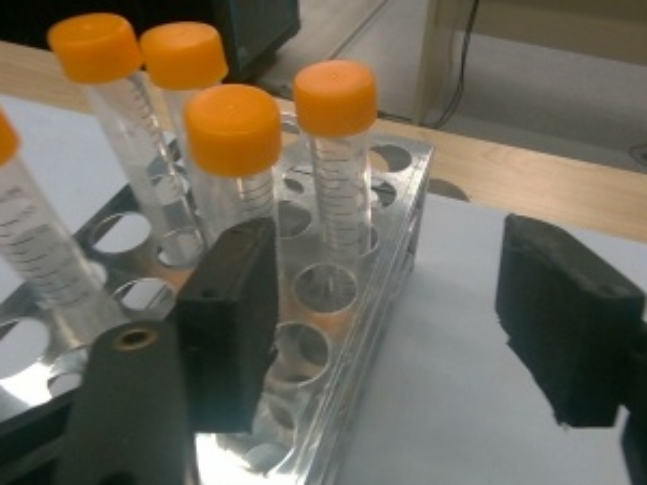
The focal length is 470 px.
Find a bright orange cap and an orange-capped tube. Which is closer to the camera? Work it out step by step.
Bright orange cap: pixel (91, 39), depth ~ 12.0 cm
Orange-capped tube: pixel (229, 113), depth ~ 9.9 cm
Depths: 9.9 < 12.0
Answer: orange-capped tube
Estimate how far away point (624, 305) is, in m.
0.07
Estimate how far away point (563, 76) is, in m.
1.86
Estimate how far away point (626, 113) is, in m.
1.69
